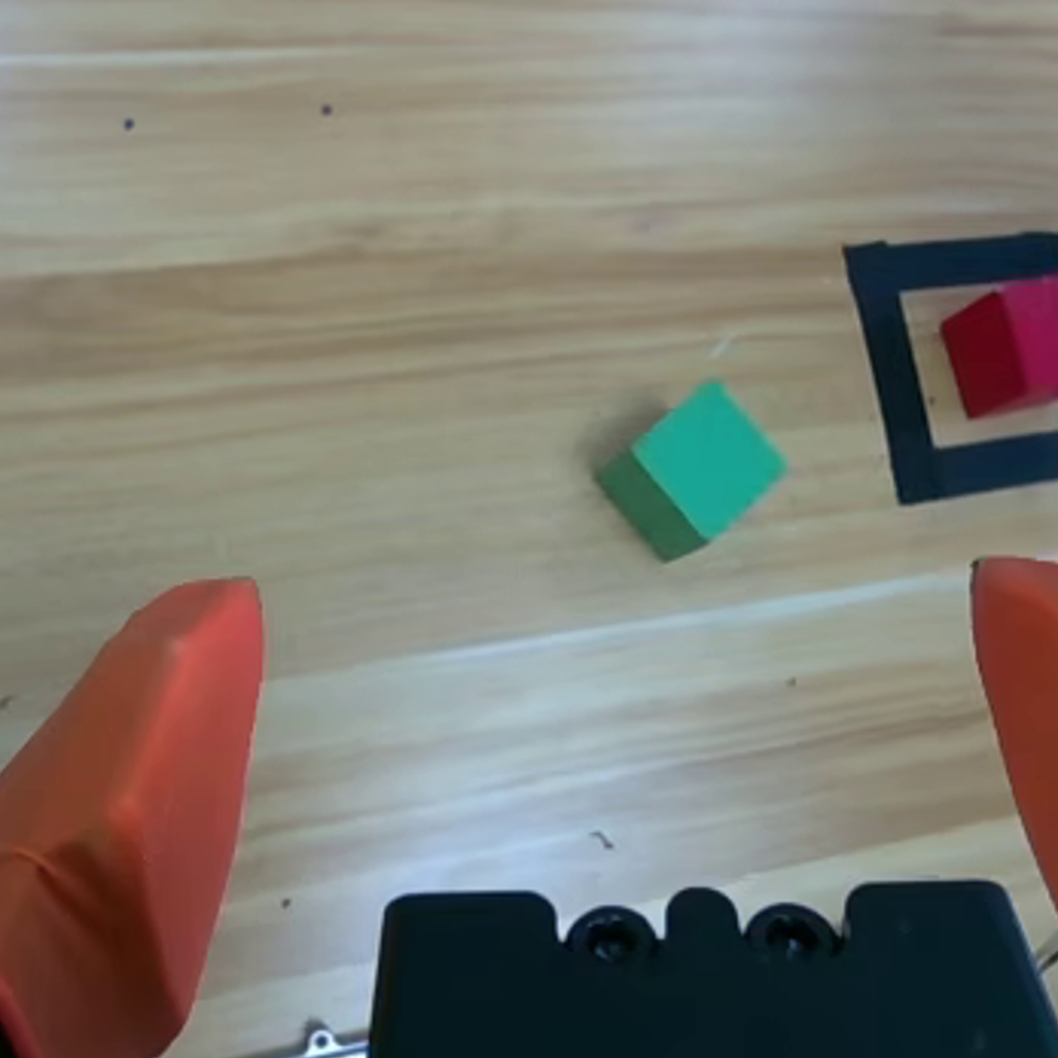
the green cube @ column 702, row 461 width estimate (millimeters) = 52
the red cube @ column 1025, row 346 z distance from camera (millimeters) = 425
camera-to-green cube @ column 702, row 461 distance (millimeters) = 387
